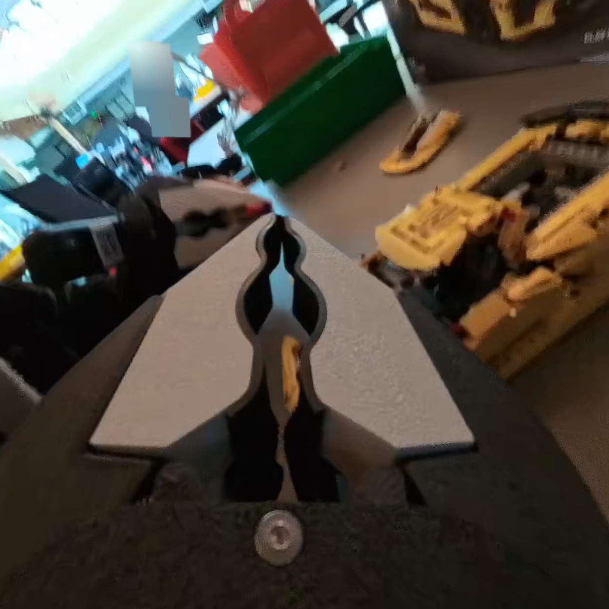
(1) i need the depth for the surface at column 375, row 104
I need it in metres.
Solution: 0.627 m
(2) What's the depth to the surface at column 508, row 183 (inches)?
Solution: 10.7 in
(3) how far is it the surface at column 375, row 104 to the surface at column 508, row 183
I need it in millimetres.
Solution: 432 mm
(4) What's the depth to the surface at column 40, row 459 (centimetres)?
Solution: 6.3 cm
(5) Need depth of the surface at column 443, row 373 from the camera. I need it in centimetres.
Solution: 7.9 cm
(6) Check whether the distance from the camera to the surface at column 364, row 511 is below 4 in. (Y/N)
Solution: Y
